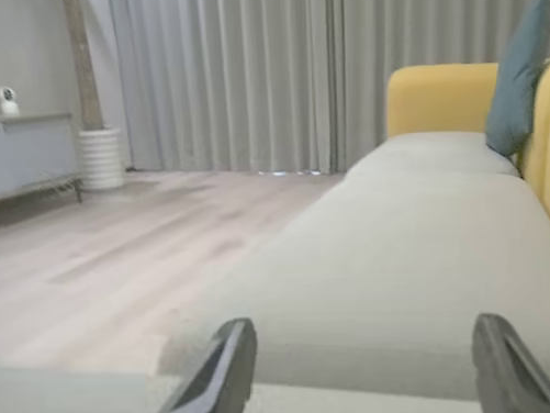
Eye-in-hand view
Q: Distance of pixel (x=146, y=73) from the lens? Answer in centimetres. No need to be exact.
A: 424 centimetres.
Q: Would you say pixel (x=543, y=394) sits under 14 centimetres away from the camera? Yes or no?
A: Yes.
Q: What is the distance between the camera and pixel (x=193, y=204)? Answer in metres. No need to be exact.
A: 3.06 metres.
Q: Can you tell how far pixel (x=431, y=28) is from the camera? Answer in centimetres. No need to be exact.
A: 354 centimetres.
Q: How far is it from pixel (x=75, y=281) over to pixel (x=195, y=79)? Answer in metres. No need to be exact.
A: 2.47 metres.
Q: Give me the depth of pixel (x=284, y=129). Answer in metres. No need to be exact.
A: 3.97 metres.
